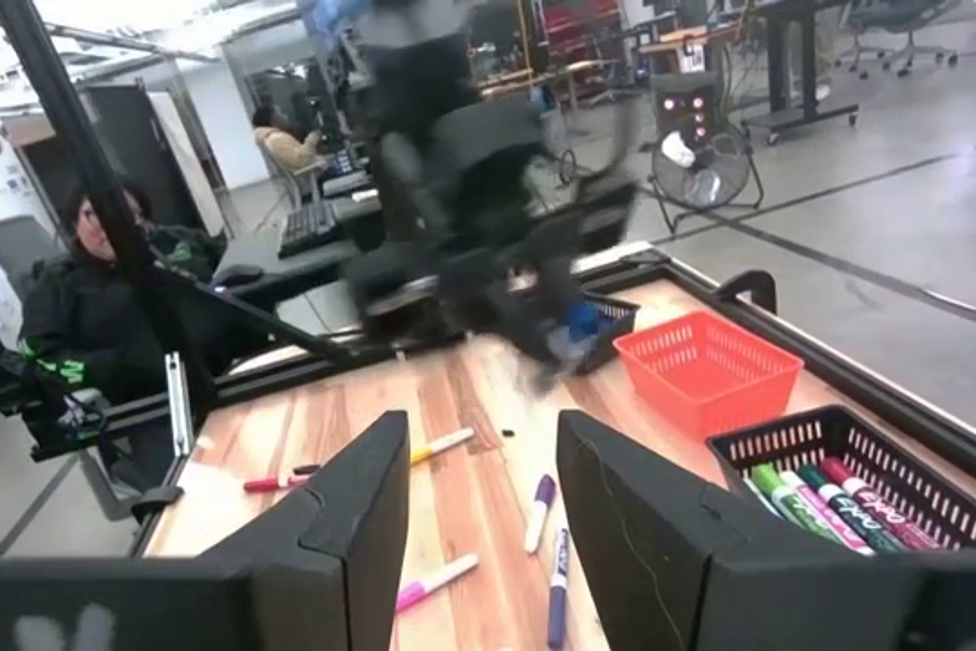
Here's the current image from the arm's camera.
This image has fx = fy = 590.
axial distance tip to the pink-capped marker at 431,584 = 274 mm.
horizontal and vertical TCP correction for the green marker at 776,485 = Right 257 mm; down 214 mm.
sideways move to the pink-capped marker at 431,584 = Left 7 mm.
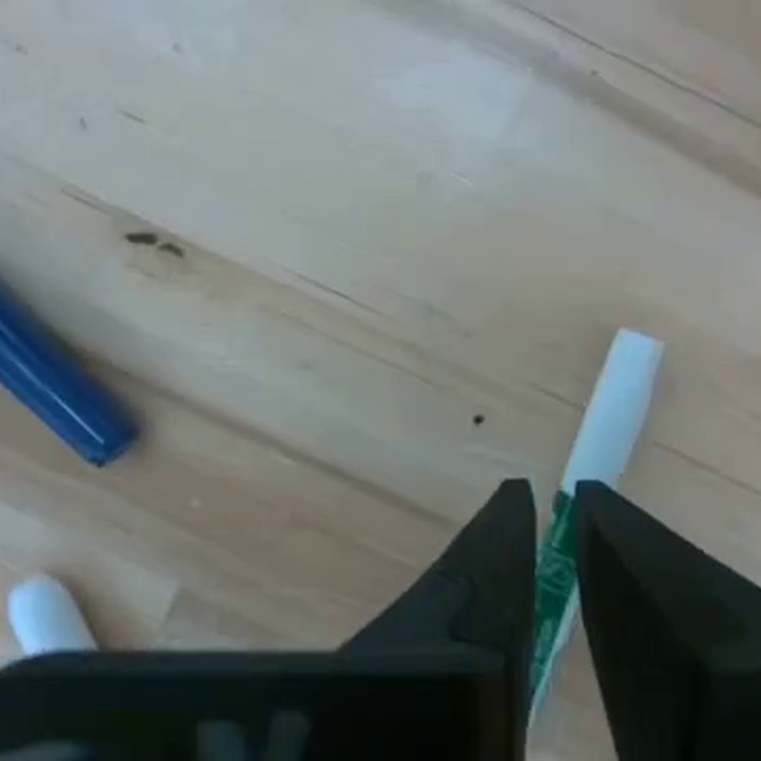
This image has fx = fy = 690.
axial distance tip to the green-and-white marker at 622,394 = 13 mm.
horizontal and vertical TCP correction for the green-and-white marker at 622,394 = Right 13 mm; up 13 mm.
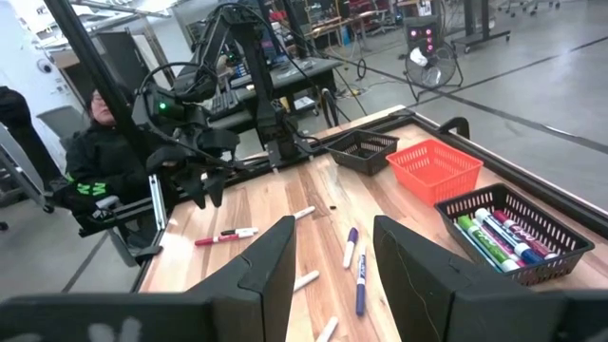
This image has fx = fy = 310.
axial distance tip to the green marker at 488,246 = 253 mm.
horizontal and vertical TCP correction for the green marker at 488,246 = Right 236 mm; down 181 mm.
